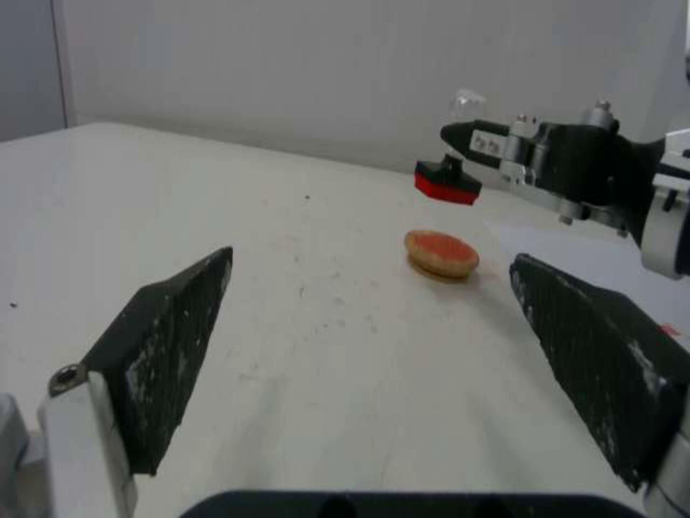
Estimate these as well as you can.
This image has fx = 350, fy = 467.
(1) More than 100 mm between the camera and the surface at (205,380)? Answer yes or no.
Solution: yes
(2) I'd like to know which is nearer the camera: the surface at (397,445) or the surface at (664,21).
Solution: That's the surface at (397,445).
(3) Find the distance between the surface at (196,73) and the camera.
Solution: 604 mm, roughly.
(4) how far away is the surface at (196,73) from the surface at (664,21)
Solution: The distance is about 728 mm.
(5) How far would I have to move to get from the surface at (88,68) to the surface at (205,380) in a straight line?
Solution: About 629 mm, straight-line.
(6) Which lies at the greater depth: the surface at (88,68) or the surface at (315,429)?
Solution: The surface at (88,68) is the farther one.
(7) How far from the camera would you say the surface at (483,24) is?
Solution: Estimated at 544 mm.
